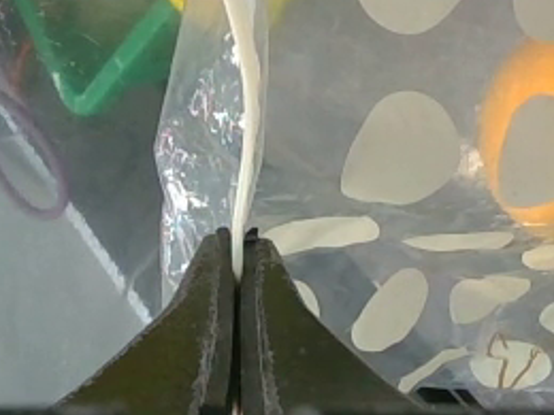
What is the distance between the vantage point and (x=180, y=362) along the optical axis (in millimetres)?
90

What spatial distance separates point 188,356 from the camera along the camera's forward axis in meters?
0.09

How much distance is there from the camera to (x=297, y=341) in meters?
0.10

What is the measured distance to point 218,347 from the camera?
9.6 cm

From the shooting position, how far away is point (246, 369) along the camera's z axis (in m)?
0.09

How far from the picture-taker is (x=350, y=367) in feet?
0.30
